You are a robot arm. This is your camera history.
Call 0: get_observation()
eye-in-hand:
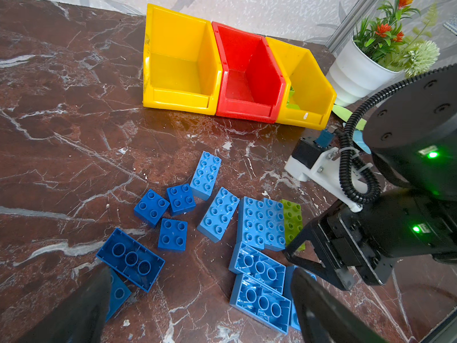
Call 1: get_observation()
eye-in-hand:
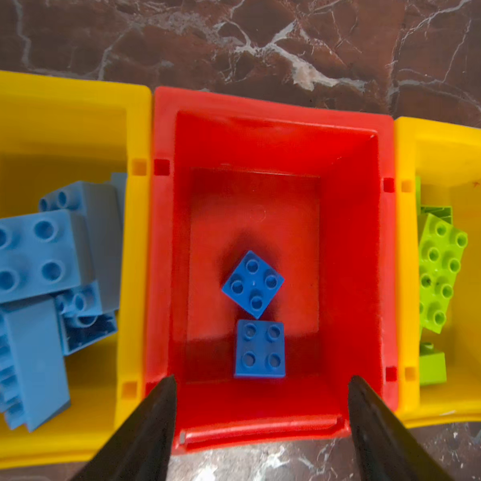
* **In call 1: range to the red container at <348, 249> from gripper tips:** 102 mm
